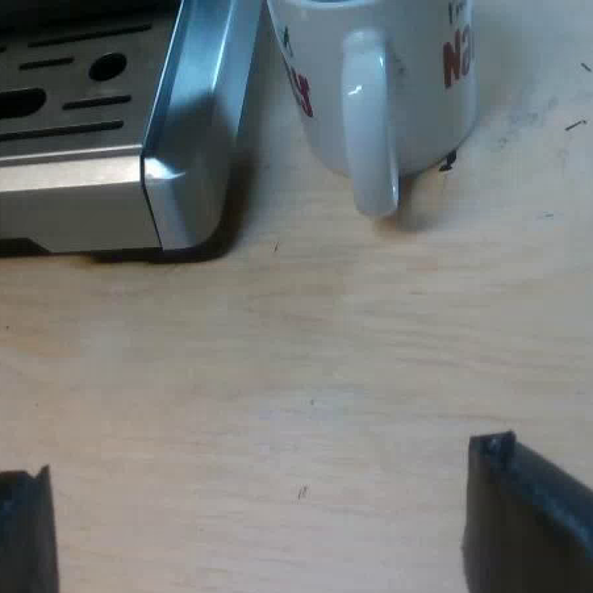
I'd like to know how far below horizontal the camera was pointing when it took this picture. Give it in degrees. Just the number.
54
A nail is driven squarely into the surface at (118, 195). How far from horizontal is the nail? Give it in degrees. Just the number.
14
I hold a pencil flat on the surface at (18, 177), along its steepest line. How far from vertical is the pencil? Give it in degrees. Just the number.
67
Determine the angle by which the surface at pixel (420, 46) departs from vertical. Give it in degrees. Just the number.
1
